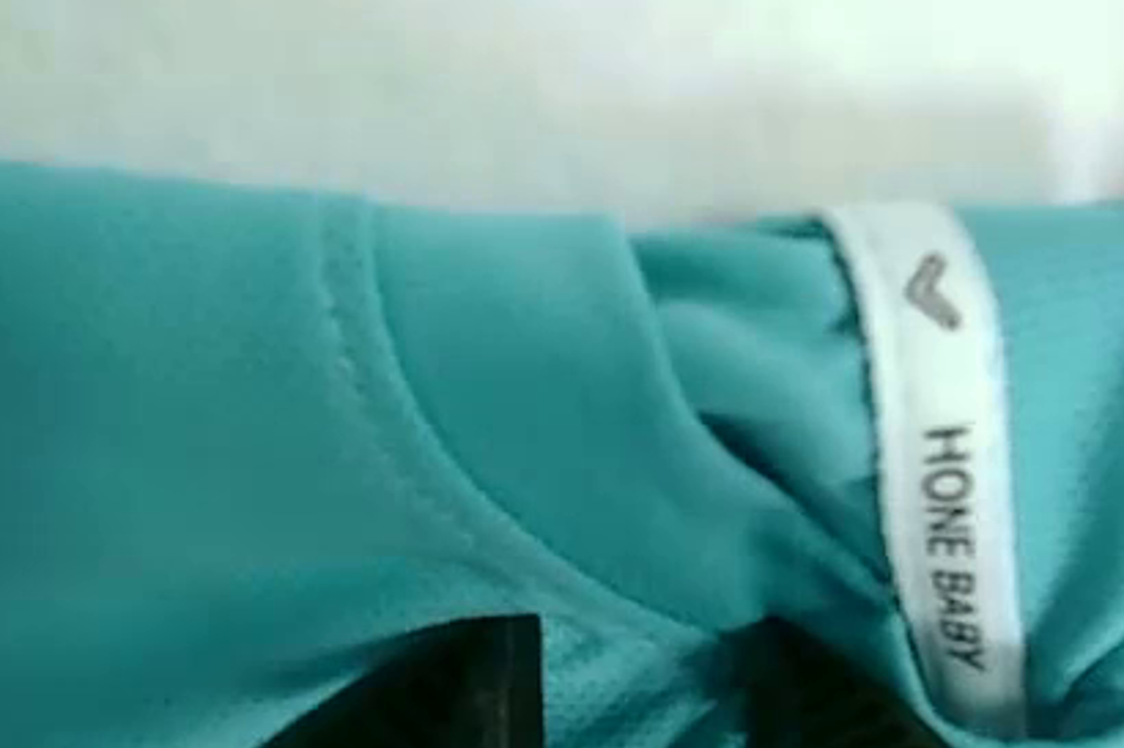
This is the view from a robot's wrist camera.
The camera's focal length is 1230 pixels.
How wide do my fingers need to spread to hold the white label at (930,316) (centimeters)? Around 1.1 cm, I'd say.
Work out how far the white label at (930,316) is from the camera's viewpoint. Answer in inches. It's 3.9 in away.
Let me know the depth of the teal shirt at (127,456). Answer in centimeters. It's roughly 10.6 cm from the lens.
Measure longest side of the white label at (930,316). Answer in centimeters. close to 4.9 cm
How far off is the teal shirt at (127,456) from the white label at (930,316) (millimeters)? Looks like 68 mm.
